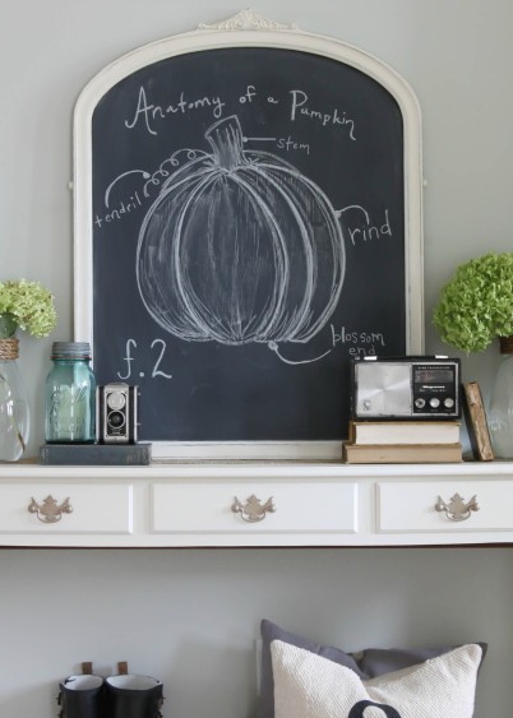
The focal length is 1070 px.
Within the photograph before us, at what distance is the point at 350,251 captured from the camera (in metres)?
2.54

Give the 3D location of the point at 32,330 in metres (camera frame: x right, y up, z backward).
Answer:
(-0.51, 0.06, -2.43)

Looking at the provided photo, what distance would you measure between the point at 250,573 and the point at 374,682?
40 cm

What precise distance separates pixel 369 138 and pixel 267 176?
0.84 ft

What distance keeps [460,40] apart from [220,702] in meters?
1.68

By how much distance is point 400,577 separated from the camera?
8.39ft

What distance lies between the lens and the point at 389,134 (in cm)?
255

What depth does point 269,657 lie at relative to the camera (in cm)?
240

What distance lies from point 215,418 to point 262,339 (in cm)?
22

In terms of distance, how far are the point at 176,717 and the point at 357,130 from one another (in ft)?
4.81

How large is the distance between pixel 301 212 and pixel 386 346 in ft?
1.22

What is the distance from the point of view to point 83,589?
100 inches

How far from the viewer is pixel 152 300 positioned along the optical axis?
2530 millimetres

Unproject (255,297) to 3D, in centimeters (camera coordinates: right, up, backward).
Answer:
(0, 14, -254)

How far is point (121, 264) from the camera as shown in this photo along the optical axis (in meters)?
2.53

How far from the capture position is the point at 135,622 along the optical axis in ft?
8.35

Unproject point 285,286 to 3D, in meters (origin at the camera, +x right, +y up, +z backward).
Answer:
(0.07, 0.17, -2.54)

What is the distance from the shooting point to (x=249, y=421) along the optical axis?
2519 millimetres
